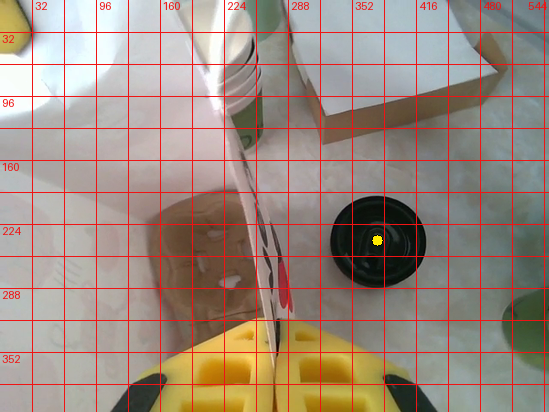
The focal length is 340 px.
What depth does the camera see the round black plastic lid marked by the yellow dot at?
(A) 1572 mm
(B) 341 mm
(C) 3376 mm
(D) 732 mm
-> B
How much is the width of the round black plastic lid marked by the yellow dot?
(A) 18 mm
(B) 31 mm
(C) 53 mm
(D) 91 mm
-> D
